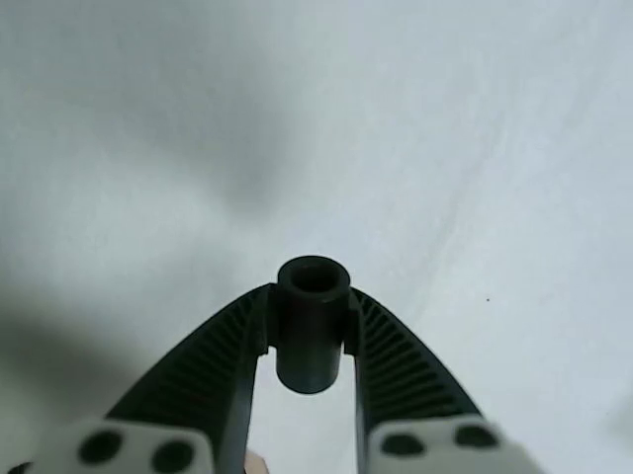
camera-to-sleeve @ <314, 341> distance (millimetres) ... 127
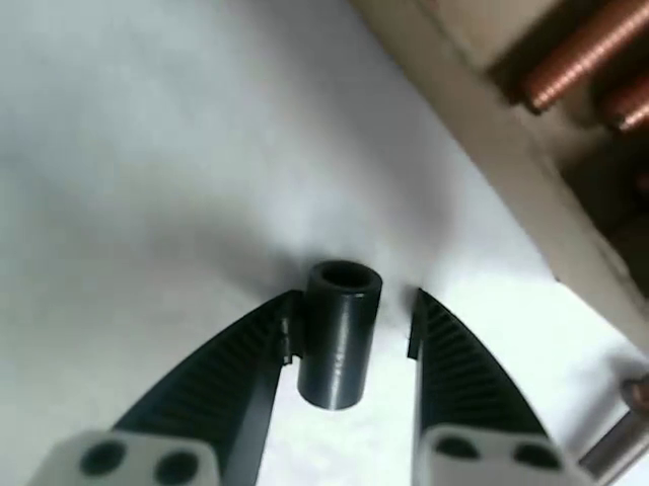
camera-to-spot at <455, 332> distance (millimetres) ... 108
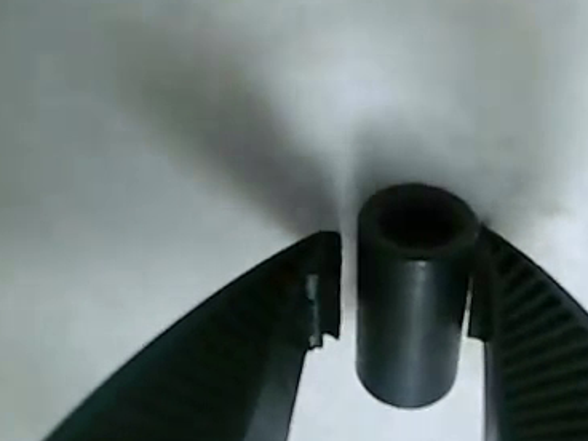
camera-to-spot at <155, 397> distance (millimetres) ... 98
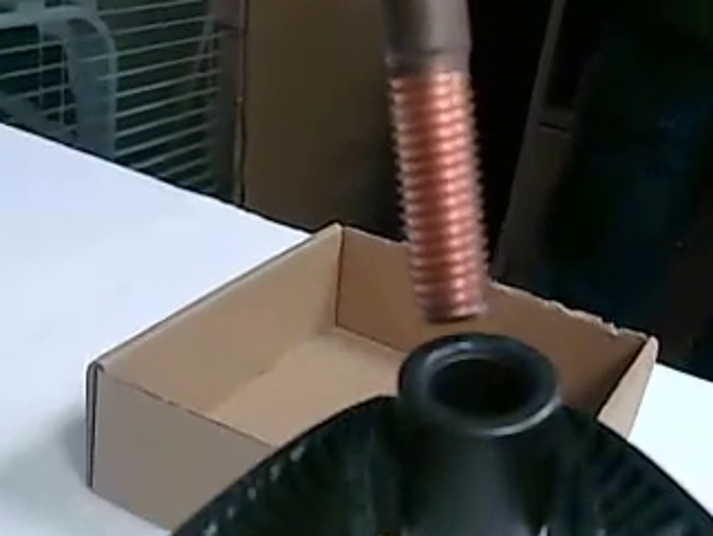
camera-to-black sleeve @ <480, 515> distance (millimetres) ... 125
